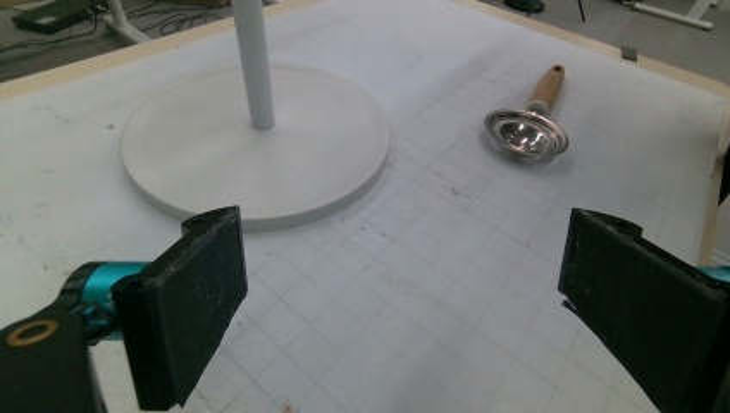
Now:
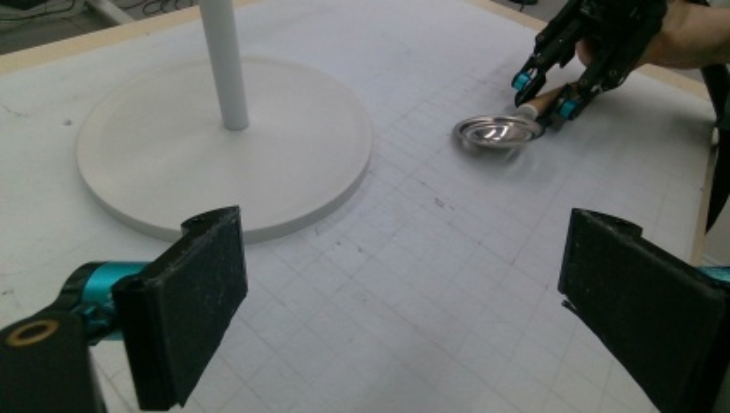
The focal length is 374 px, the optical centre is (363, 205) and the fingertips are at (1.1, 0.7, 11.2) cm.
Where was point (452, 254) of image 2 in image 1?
[469, 237]
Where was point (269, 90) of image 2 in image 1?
[293, 93]
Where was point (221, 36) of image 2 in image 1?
[253, 42]
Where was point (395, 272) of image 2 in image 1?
[416, 254]
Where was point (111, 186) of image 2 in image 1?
[153, 180]
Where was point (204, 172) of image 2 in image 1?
[236, 167]
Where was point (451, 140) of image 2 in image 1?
[465, 135]
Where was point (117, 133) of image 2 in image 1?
[157, 134]
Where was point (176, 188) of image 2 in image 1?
[212, 181]
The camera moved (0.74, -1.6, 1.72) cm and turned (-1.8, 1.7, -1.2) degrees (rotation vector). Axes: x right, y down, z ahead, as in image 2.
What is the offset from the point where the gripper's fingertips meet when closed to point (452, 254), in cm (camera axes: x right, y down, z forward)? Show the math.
Match in image 1: (469, 237)
Lens distortion: small
Corrected for the turn = (469, 237) rotated by (1.8, -1.7, 1.2) degrees = (456, 227)
Parallax in y = 227 - 254 = -27 px
Pixels from centre = 227 - 205 = 22 px
Depth = (focal length · move down - pixels from centre · move ahead) / parallax = (374 · (-1.6) - 22 · 1.72) / (-27) = (-598.4 - 37.84) / (-27) = -636.24 / (-27) = 23.6 cm
Right of the camera = (x - centre x) · depth / focal length = (452 - 363) · 23.6 / 374 = 5.6 cm
Down from the camera = (y - centre y) · depth / focal length = (254 - 205) · 23.6 / 374 = 3.1 cm
From the fingertips = (right, down, depth) - fingertips = (5.6, 3.1, 23.6) - (1.1, 0.7, 11.2) = (4.5, 2.4, 12.4) cm
Between the fingers? no
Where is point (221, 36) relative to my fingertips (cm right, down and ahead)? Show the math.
Match in image 1: (253, 42)
Lens distortion: small
Corrected for the turn = (253, 42) rotated by (1.8, -1.7, 1.2) degrees = (243, 24)
Parallax in x = 243 - 221 = 22 px
Pixels from centre = 243 - 363 = -120 px
Depth = (focal length · move right - pixels from centre · move ahead) / parallax = (374 · 0.74 - (-120) · 1.72) / 22 = (276.76 - (-206.4)) / 22 = 483.16 / 22 = 22.0 cm
Right of the camera = (x - centre x) · depth / focal length = (221 - 363) · 22.0 / 374 = -8.4 cm
Down from the camera = (y - centre y) · depth / focal length = (36 - 205) · 22.0 / 374 = -9.9 cm
From the fingertips = (right, down, depth) - fingertips = (-8.4, -9.9, 22.0) - (1.1, 0.7, 11.2) = (-9.5, -10.6, 10.8) cm
Between the fingers? no
